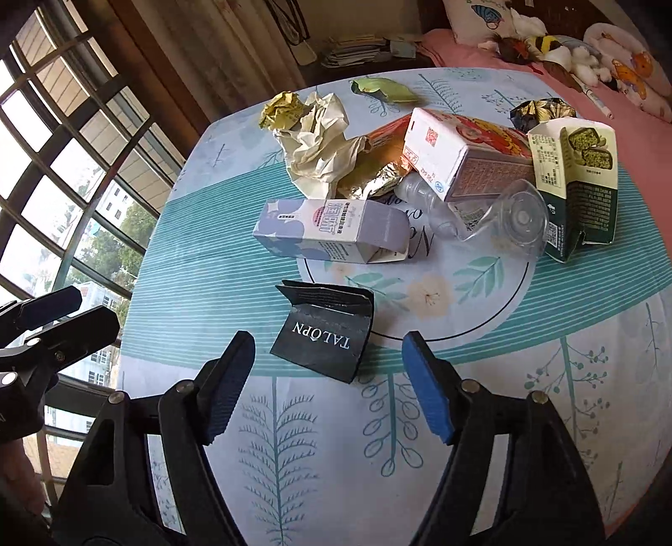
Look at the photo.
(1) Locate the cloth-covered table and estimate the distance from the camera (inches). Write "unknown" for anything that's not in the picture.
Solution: (294, 441), 5.6 in
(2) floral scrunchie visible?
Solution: no
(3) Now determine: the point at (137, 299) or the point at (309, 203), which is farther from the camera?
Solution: the point at (137, 299)
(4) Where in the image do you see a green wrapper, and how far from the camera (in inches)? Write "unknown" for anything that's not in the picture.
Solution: (384, 90), 10.5 in
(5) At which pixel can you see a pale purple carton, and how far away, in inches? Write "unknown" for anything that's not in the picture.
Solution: (332, 229), 6.7 in
